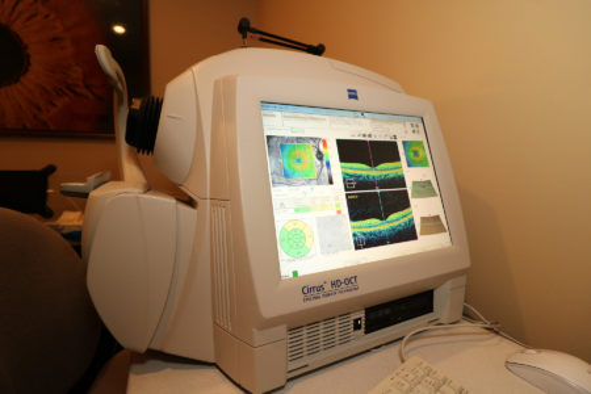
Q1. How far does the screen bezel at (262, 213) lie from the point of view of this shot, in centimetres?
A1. around 45.9cm

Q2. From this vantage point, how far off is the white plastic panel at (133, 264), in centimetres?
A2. around 49.8cm

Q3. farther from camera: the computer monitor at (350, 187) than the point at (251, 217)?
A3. yes

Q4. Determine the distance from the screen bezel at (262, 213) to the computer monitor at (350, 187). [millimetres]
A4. around 163mm

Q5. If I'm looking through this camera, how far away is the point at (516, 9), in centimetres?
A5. around 67.5cm

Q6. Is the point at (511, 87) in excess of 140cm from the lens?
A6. no

